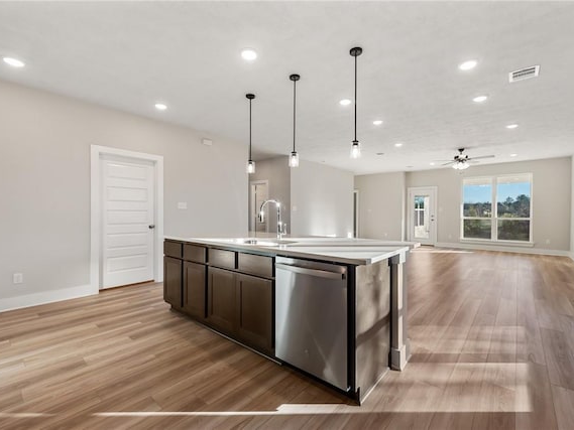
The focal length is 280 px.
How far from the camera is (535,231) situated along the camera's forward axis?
25.4 ft

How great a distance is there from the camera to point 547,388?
5.95 feet

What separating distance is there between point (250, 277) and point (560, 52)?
3.45 m

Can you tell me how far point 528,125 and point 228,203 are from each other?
543 centimetres

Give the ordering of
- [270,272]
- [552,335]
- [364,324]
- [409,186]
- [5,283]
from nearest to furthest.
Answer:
[364,324], [270,272], [552,335], [5,283], [409,186]

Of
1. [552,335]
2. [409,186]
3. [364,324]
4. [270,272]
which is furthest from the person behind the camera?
[409,186]

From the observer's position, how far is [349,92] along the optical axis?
3475 mm

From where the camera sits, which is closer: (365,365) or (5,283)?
(365,365)

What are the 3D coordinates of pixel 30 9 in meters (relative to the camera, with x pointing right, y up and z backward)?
(-1.92, 1.54, -2.16)

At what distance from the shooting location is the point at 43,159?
11.7ft

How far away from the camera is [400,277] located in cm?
210

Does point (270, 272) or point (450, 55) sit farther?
point (450, 55)

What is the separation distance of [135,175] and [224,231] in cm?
184

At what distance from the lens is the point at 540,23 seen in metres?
2.16

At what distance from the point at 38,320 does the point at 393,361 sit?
3566 millimetres

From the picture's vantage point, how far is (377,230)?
34.3ft

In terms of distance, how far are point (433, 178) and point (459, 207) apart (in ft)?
4.22

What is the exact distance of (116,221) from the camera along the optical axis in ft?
13.9

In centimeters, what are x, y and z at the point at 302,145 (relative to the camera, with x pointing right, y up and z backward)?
(34, 153, -619)

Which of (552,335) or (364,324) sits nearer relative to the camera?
(364,324)

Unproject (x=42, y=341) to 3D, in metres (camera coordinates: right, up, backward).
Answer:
(-2.18, -1.13, -2.56)

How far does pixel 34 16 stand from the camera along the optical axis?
2.23 meters

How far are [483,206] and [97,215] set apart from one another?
9.90 meters
